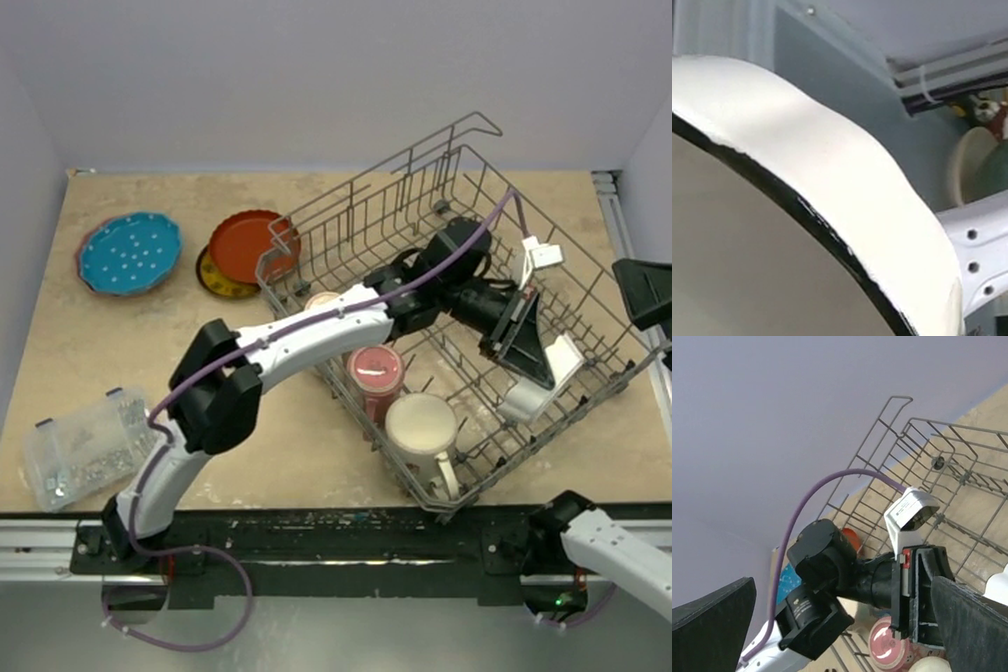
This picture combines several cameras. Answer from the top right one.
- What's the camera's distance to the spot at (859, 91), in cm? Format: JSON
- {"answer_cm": 62.2}
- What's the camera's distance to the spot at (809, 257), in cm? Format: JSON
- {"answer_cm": 16.0}
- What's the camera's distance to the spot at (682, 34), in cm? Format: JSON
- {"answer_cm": 45.9}
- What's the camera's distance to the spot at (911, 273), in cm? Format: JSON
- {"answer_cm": 10.7}
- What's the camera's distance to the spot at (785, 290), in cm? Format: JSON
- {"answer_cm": 16.9}
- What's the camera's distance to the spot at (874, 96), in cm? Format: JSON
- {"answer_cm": 64.3}
